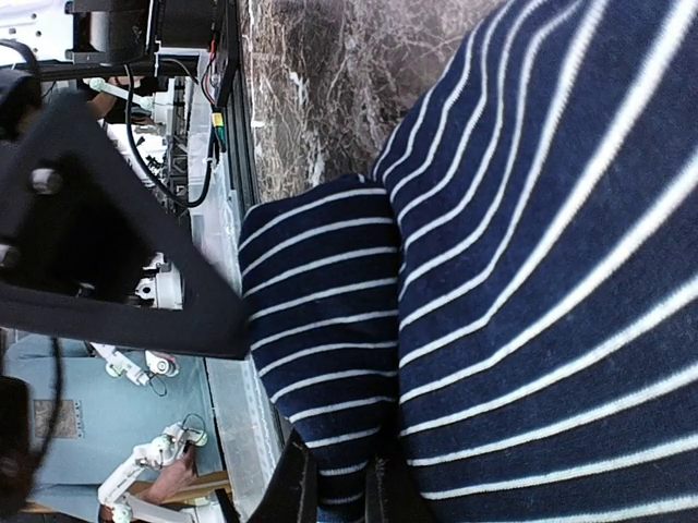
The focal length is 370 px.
Measured from the camera, the striped cloth at (539, 177) is 4.5 cm away.
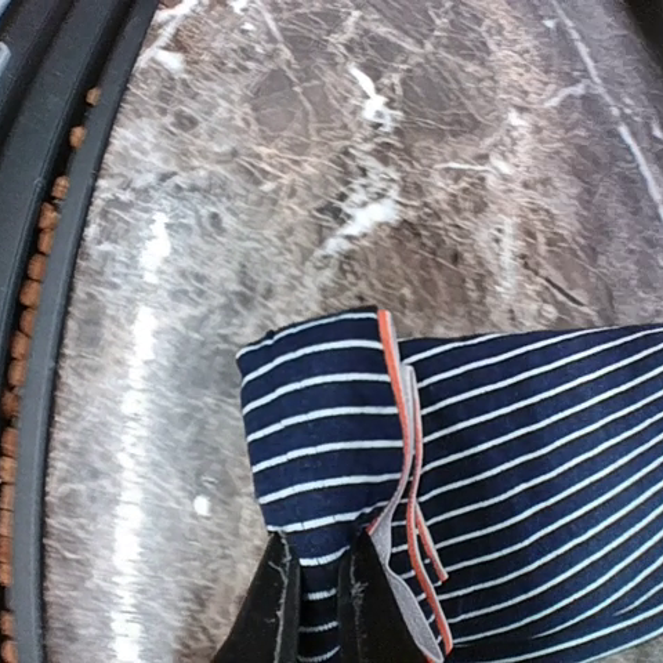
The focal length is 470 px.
Measured from the camera, the striped cloth at (565, 484) is 11.1 cm away.
